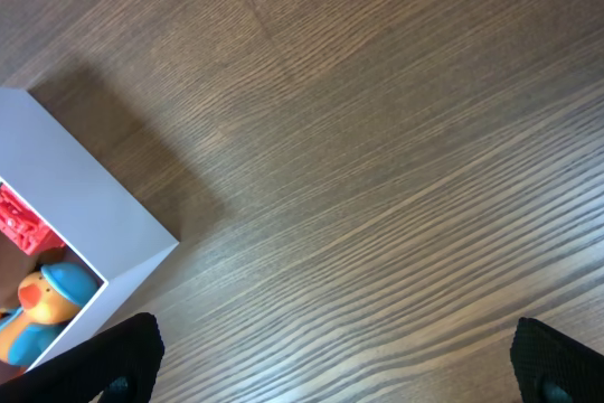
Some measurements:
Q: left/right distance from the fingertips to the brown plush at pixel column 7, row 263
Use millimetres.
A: Left 269 millimetres
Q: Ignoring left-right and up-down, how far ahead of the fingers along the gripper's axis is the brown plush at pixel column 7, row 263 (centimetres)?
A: 17.1 centimetres
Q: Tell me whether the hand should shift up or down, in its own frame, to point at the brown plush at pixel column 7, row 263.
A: Down
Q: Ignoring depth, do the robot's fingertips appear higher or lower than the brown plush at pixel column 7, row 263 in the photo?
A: Lower
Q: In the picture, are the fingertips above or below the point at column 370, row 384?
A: Above
